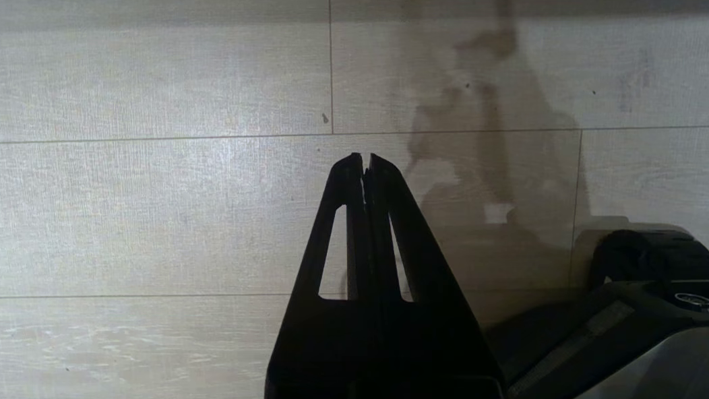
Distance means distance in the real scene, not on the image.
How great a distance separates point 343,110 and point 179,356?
1.237 feet

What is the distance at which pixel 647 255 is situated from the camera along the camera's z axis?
0.45m

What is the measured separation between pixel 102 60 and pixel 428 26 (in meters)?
0.37

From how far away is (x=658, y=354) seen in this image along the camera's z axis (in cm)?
30.2

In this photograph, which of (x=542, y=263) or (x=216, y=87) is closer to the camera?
(x=216, y=87)

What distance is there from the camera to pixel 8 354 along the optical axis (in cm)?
54.6

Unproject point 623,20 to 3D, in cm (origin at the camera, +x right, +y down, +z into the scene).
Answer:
(29.5, -19.7, 49.1)

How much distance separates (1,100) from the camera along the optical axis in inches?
18.85

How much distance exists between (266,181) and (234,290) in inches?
5.66

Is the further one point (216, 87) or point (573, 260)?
point (573, 260)

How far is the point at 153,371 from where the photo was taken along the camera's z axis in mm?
558

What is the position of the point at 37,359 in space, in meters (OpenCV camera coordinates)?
(-0.416, 0.211, 0.549)

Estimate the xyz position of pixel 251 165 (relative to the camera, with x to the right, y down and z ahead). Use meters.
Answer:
(-0.121, -0.041, 0.507)

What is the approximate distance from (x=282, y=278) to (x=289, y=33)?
0.946ft

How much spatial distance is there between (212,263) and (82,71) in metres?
0.27

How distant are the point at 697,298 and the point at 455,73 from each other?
300 millimetres

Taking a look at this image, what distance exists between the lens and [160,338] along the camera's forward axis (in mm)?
549

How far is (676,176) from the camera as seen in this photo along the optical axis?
53.1 centimetres

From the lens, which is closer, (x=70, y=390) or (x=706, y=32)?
(x=706, y=32)

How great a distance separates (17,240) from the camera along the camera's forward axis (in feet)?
1.69

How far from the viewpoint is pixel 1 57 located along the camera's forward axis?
1.538 feet
